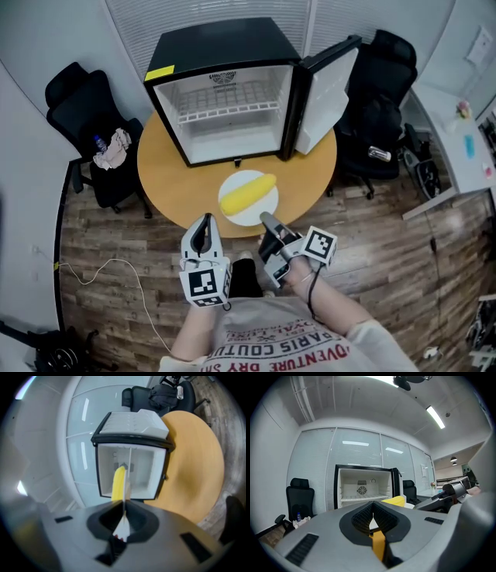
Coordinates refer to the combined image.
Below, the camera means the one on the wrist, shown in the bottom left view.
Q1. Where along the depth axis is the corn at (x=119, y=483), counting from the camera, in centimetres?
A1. 14 centimetres from the camera.

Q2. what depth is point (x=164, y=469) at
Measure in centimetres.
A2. Approximately 33 centimetres.

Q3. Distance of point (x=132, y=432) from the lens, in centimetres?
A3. Close to 25 centimetres.

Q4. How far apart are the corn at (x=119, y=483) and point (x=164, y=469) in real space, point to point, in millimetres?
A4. Straight line: 332 millimetres.

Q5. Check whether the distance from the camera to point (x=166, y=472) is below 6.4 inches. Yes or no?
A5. no

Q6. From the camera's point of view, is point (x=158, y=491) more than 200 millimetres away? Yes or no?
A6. yes

